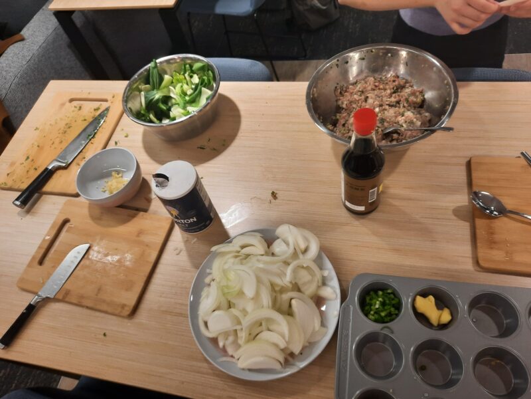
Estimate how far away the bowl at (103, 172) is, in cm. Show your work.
Opposite edges: (76, 177), (142, 177)
Real size parallel to the image plane ≈ 14.6 cm
Apparent size = 142 - 76 = 66 px
Focal length ≈ 380 px
Depth = focal length · real size / apparent size = 380 · 14.6 / 66 = 84.1 cm
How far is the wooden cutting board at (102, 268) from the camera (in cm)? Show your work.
Opposite edges: (40, 240), (153, 270)
Real size parallel to the image plane ≈ 23.9 cm
Apparent size = √((153 - 40)² + (270 - 240)²) = 117 px
Depth = focal length · real size / apparent size = 380 · 23.9 / 117 = 77.6 cm
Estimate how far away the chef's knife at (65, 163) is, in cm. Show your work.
Opposite edges: (108, 112), (15, 206)
Real size parallel to the image plane ≈ 32.1 cm
Apparent size = √((108 - 15)² + (206 - 112)²) = 132 px
Depth = focal length · real size / apparent size = 380 · 32.1 / 132 = 92.4 cm
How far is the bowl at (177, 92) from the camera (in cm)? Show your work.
Opposite edges: (122, 96), (217, 96)
Real size parallel to the image plane ≈ 22.7 cm
Apparent size = 217 - 122 = 95 px
Depth = focal length · real size / apparent size = 380 · 22.7 / 95 = 90.8 cm
